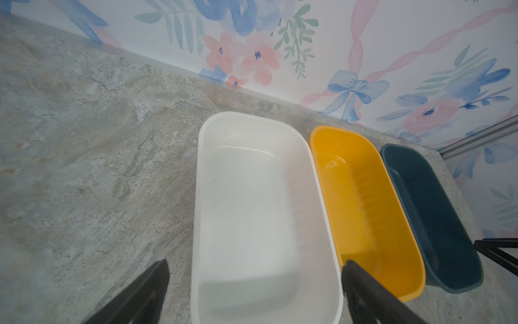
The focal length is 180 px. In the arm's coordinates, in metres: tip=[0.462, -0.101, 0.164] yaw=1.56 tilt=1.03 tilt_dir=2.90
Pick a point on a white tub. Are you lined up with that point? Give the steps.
White tub: pixel (200, 173)
Where the gripper would land if lowered straight down: (208, 275)
Gap right in the image ≈ -0.029 m
Gap up in the image ≈ 0.088 m
Image right, in the arm's axes = (cos(yaw), sin(yaw)) = (cos(1.56), sin(1.56)) = (0.011, 1.000)
Image up, in the arm's axes = (-sin(yaw), cos(yaw)) = (-1.000, 0.011)
Move = gap right × image right + gap up × image up = -0.029 × (0.011, 1.000) + 0.088 × (-1.000, 0.011) = (-0.088, -0.028) m
Goal = tip + move = (0.462, -0.101) + (-0.088, -0.028) = (0.374, -0.129) m
Length of the move = √((-0.088)² + (-0.028)²) = 0.092 m
Lined up (within 0.02 m)? 0.092 ≥ 0.02, so no
